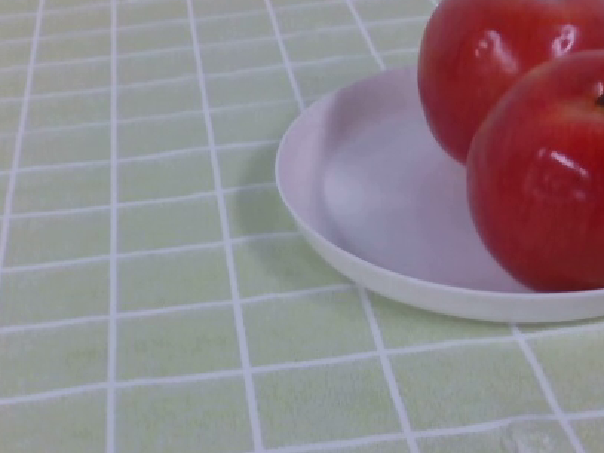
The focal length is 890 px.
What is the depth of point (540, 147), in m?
0.285
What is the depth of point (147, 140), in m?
0.453
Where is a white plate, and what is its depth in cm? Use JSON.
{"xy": [371, 192], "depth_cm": 39.1}
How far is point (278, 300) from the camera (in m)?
0.346
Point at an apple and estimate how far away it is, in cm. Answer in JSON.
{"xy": [586, 162], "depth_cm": 27.9}
